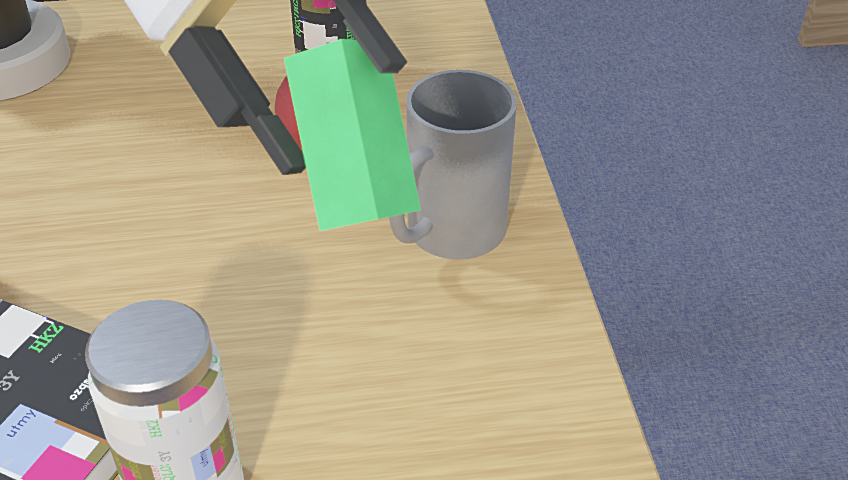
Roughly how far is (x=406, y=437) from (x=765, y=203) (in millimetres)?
1665

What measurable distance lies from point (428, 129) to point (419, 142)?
0.63 inches

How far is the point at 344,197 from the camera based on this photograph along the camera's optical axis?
1.281 ft

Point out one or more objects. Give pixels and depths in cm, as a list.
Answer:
- mug (459,163): 64.5 cm

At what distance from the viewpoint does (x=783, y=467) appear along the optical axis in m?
1.616

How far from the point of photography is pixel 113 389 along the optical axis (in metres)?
0.459

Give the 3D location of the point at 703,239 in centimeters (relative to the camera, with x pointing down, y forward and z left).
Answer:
(-0.1, 200.6, -55.0)

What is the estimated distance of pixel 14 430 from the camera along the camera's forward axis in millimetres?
564

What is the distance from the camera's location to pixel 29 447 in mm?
556

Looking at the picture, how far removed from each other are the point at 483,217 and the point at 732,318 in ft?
4.234

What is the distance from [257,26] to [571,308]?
42.9 centimetres

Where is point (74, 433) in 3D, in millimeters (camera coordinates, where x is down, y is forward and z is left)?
(107, 563, 193)

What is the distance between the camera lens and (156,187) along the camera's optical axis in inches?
29.79

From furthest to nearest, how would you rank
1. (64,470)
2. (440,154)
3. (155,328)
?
1. (440,154)
2. (64,470)
3. (155,328)

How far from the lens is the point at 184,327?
1.583 ft

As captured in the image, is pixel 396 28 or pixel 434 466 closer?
pixel 434 466

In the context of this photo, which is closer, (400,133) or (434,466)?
(400,133)

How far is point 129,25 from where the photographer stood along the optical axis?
924 millimetres
